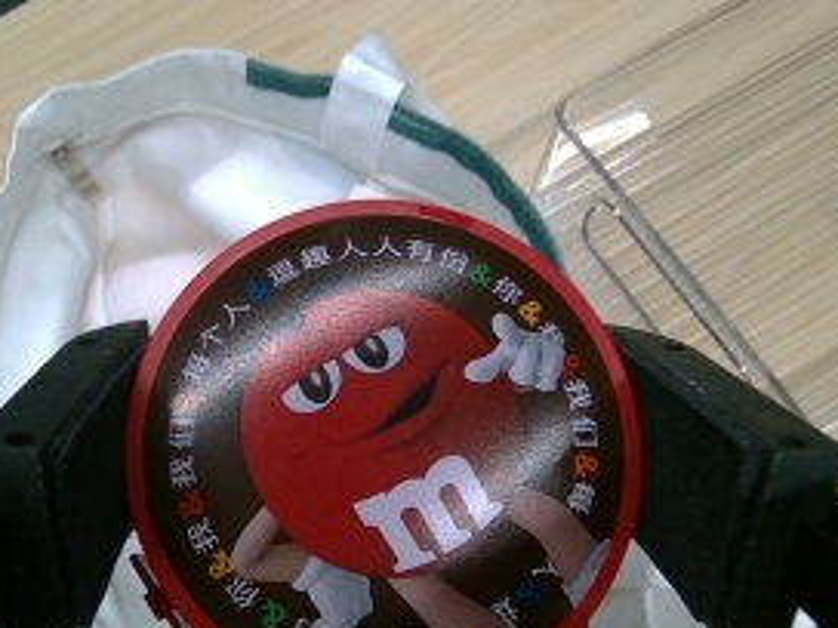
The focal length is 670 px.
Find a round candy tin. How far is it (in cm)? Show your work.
Location: (386, 466)
Edges: (127, 457), (639, 457)
Span in the image = 639 − 127 = 512 px
Actual span ≈ 6.4 cm
Depth = focal length × actual span ÷ span in the image = 670 × 6.4 ÷ 512 = 8.4 cm
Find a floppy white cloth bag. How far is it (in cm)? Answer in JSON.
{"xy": [167, 155], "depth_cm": 27.4}
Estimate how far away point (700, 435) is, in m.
0.077
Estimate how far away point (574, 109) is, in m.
0.322
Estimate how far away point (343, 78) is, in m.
0.230
